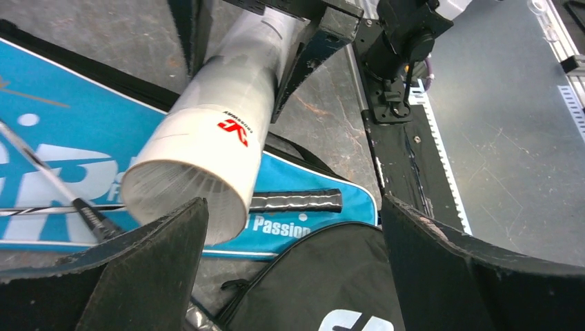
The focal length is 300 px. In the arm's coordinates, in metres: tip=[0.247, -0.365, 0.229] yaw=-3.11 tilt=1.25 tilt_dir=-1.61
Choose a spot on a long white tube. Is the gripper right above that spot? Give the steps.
Long white tube: at (198, 160)
Going straight down, the gripper lands at: (256, 246)
Offset right in the image ≈ -0.046 m
Offset up in the image ≈ 0.014 m
Image right, in the arm's axes = (cos(yaw), sin(yaw)) = (cos(-3.11), sin(-3.11)) = (-1.000, -0.032)
Image up, in the arm's axes = (-sin(yaw), cos(yaw)) = (0.032, -1.000)
Move = offset right × image right + offset up × image up = -0.046 × (-1.000, -0.032) + 0.014 × (0.032, -1.000) = (0.046, -0.013) m
Goal = tip + move = (0.247, -0.365) + (0.046, -0.013) = (0.293, -0.378) m
Length of the move = √(0.046² + (-0.013)²) = 0.048 m
Lined up (within 0.02 m)? 0.048 ≥ 0.02, so no
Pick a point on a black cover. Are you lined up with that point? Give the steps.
Black cover: at (328, 276)
Going straight down, the gripper lands at: (256, 246)
Offset right in the image ≈ 0.079 m
Offset up in the image ≈ -0.033 m
Image right, in the arm's axes = (cos(yaw), sin(yaw)) = (cos(-3.11), sin(-3.11)) = (-1.000, -0.032)
Image up, in the arm's axes = (-sin(yaw), cos(yaw)) = (0.032, -1.000)
Move = offset right × image right + offset up × image up = 0.079 × (-1.000, -0.032) + (-0.033) × (0.032, -1.000) = (-0.080, 0.030) m
Goal = tip + move = (0.247, -0.365) + (-0.080, 0.030) = (0.167, -0.335) m
Length of the move = √((-0.080)² + 0.030²) = 0.085 m
Lined up (within 0.02 m)? 0.085 ≥ 0.02, so no
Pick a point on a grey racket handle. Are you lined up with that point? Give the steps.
Grey racket handle: at (319, 200)
Going straight down, the gripper lands at: (256, 246)
Offset right in the image ≈ 0.071 m
Offset up in the image ≈ 0.052 m
Image right, in the arm's axes = (cos(yaw), sin(yaw)) = (cos(-3.11), sin(-3.11)) = (-1.000, -0.032)
Image up, in the arm's axes = (-sin(yaw), cos(yaw)) = (0.032, -1.000)
Move = offset right × image right + offset up × image up = 0.071 × (-1.000, -0.032) + 0.052 × (0.032, -1.000) = (-0.069, -0.054) m
Goal = tip + move = (0.247, -0.365) + (-0.069, -0.054) = (0.178, -0.419) m
Length of the move = √((-0.069)² + (-0.054)²) = 0.088 m
Lined up (within 0.02 m)? 0.088 ≥ 0.02, so no
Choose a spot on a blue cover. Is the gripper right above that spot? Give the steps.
Blue cover: at (86, 127)
Going straight down, the gripper lands at: (256, 246)
Offset right in the image ≈ -0.196 m
Offset up in the image ≈ 0.124 m
Image right, in the arm's axes = (cos(yaw), sin(yaw)) = (cos(-3.11), sin(-3.11)) = (-1.000, -0.032)
Image up, in the arm's axes = (-sin(yaw), cos(yaw)) = (0.032, -1.000)
Move = offset right × image right + offset up × image up = -0.196 × (-1.000, -0.032) + 0.124 × (0.032, -1.000) = (0.200, -0.118) m
Goal = tip + move = (0.247, -0.365) + (0.200, -0.118) = (0.447, -0.483) m
Length of the move = √(0.200² + (-0.118)²) = 0.232 m
Lined up (within 0.02 m)? 0.232 ≥ 0.02, so no
